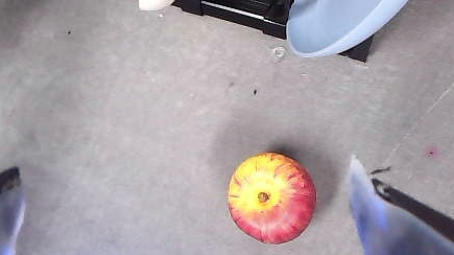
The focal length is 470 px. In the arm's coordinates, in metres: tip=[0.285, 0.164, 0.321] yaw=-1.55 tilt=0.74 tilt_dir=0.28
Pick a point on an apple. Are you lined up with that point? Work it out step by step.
Apple: pixel (271, 196)
Where the gripper would land, going straight down: (263, 233)
Error right in the image: about 0.011 m
Error up in the image: about 0.024 m
Image right, in the arm's axes = (cos(yaw), sin(yaw)) = (cos(-1.55), sin(-1.55)) = (0.021, -1.000)
Image up, in the arm's axes = (-sin(yaw), cos(yaw)) = (1.000, 0.021)
Move = error right * image right + error up * image up = 0.011 * (0.021, -1.000) + 0.024 * (1.000, 0.021) = (0.024, -0.010) m
New position = tip + move = (0.285, 0.164) + (0.024, -0.010) = (0.309, 0.154) m
Length of the move = sqrt(0.024^2 + (-0.010)^2) = 0.026 m
Lined up (within 0.02 m)? 0.026 >= 0.02, so no
